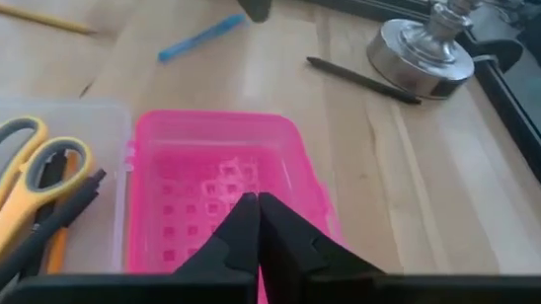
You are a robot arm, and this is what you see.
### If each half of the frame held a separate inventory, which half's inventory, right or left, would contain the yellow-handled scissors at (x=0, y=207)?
Left

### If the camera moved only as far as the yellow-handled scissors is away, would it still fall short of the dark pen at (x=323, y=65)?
Yes

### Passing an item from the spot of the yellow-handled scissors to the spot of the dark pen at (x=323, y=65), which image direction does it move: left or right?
Right

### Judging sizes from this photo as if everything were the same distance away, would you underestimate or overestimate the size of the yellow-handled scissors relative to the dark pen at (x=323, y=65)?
Overestimate

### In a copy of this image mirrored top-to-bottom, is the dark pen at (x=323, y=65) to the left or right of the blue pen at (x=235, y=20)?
Right

